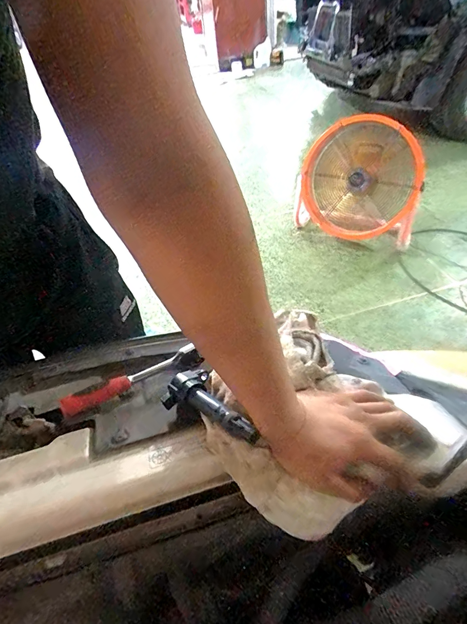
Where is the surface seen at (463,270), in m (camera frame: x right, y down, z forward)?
(1.050, -0.190, 1.600)

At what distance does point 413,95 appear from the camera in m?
2.16

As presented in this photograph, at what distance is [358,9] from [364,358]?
2462 millimetres

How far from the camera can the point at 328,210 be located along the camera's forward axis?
1.77 meters

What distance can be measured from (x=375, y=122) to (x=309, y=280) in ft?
2.31

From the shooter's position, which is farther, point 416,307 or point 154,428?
point 416,307

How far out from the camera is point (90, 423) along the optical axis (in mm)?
445

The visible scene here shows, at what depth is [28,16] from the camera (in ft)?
0.60

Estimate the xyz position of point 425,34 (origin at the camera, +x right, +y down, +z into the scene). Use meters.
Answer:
(0.979, -1.415, 1.792)

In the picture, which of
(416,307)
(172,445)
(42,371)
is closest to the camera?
(172,445)

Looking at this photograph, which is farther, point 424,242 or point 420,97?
point 420,97

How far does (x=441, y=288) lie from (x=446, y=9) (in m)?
1.30

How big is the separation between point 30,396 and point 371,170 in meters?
1.69

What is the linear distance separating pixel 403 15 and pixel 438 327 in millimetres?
1685

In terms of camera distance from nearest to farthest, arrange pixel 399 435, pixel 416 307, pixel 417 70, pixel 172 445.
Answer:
pixel 399 435 → pixel 172 445 → pixel 416 307 → pixel 417 70

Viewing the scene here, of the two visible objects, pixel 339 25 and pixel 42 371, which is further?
pixel 339 25

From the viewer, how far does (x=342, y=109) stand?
2.50m

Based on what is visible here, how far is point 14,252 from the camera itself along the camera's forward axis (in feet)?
1.63

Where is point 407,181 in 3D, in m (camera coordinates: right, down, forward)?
(0.781, -0.583, 1.574)

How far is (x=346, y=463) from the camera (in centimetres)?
34.2

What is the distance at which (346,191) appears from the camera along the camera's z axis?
5.334 feet

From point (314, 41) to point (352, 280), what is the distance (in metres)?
1.78

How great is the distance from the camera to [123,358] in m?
0.53
